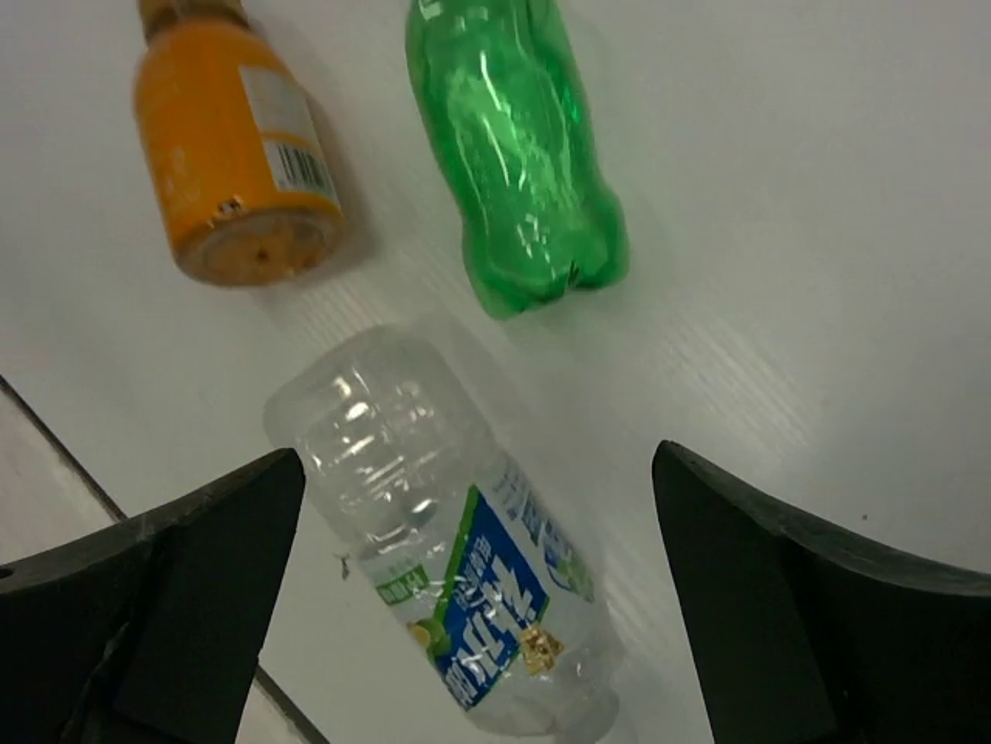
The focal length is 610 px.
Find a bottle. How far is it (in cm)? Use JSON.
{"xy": [250, 205], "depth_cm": 21.2}
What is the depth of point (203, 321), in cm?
29.5
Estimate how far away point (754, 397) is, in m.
0.266
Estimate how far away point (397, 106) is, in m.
0.272
